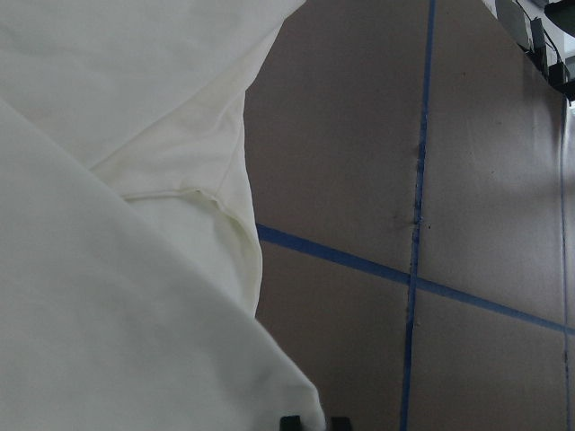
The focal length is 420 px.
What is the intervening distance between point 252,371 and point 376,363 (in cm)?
17.5

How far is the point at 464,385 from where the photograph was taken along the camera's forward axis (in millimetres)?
412

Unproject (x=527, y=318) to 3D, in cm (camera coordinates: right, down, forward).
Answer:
(30.3, 12.7, 52.6)

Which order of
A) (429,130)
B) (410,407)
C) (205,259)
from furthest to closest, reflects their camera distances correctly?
(429,130) → (410,407) → (205,259)

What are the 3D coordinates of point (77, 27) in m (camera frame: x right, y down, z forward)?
(-0.108, -0.098, 0.213)

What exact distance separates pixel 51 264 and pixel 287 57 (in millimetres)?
219

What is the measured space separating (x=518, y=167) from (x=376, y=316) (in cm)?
36.6

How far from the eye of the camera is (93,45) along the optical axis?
21.6cm

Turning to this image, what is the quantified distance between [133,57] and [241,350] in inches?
6.43

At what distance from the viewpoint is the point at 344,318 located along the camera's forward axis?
1.034ft

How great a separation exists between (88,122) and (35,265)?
0.073 m

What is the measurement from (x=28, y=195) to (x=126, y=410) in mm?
104

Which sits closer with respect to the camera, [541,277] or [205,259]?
[205,259]

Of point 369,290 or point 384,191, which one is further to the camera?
point 384,191

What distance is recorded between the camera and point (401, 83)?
0.409 m

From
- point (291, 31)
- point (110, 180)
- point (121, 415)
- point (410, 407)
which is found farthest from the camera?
point (410, 407)

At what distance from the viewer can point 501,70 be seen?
0.574 meters

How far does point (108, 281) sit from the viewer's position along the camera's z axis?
0.187 metres

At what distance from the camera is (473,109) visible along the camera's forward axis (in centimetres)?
50.2

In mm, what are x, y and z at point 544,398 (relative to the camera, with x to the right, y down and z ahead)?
(329, 231, 531)

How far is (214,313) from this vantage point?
0.627 ft

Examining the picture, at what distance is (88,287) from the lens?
0.186 metres

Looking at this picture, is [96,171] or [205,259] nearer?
[96,171]
